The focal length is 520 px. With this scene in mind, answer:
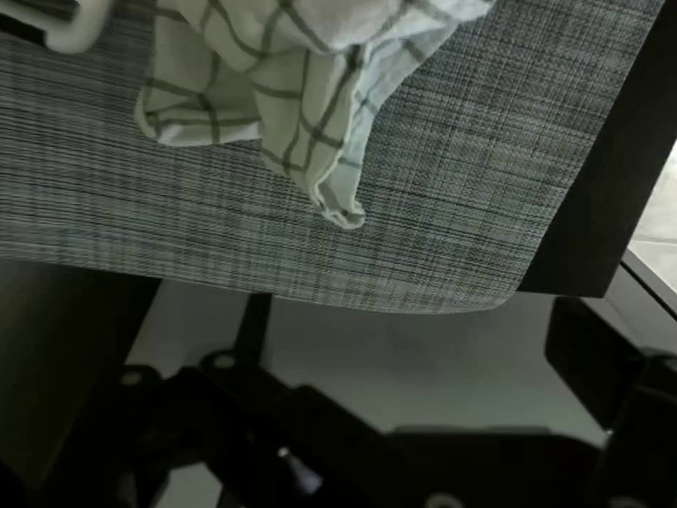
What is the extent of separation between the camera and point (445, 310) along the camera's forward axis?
389mm

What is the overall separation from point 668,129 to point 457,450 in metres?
0.326

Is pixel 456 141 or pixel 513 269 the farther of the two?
pixel 513 269

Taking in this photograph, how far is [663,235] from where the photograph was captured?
1.437 metres

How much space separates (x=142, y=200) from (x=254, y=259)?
83 mm

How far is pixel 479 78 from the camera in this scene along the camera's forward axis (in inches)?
12.01

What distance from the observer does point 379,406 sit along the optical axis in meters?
0.463

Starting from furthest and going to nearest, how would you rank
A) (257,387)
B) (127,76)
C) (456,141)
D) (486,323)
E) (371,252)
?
(486,323) > (371,252) > (456,141) > (127,76) > (257,387)

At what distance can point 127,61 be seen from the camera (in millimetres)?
287

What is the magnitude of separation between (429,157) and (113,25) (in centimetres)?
19.8

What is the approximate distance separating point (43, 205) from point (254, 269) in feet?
0.472

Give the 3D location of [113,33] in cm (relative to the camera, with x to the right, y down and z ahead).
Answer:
(-12.4, -12.1, 27.9)

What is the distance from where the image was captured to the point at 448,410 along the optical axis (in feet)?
1.519

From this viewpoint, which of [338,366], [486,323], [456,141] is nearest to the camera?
[456,141]

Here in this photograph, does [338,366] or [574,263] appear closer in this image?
[574,263]

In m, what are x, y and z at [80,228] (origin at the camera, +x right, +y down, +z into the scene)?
(-0.173, -0.017, 0.338)

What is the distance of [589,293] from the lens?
1.300 ft

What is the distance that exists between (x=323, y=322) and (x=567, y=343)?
1.312 feet

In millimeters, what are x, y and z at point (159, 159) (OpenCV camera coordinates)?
(-112, -59, 317)

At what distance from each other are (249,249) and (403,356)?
0.748ft

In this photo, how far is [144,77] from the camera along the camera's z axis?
29.1 cm

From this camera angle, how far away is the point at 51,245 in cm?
34.3

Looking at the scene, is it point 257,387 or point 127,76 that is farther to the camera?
point 127,76
